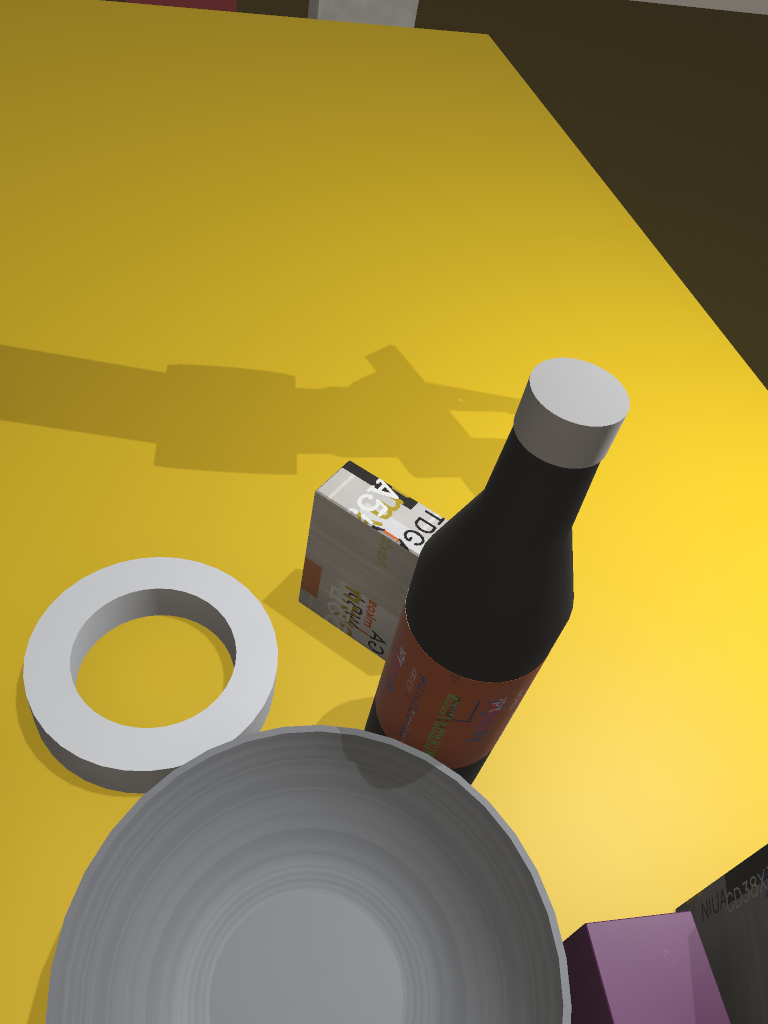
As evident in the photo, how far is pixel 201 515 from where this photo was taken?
48.5 cm

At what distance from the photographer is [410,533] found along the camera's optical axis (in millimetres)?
381

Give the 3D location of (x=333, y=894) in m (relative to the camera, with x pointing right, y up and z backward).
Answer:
(-0.022, -0.163, -0.356)

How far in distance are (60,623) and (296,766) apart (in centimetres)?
13.6

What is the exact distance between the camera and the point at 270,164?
0.769 m

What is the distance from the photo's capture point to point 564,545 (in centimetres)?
27.8

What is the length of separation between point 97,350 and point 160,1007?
40.3cm

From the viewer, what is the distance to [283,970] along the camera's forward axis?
13.16 inches

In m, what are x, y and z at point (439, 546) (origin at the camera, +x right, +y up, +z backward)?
(0.020, -0.012, -0.298)

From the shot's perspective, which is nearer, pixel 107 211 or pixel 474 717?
pixel 474 717

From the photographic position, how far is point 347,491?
391mm

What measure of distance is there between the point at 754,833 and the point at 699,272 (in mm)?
2581

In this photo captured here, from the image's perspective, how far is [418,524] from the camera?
0.385 meters

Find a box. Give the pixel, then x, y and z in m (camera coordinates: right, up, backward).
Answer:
(363, 554), at (-0.010, -0.020, -0.396)

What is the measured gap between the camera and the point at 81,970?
0.290 m

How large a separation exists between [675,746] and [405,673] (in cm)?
18.7

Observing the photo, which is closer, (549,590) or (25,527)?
(549,590)

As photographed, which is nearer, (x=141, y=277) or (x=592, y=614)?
(x=592, y=614)
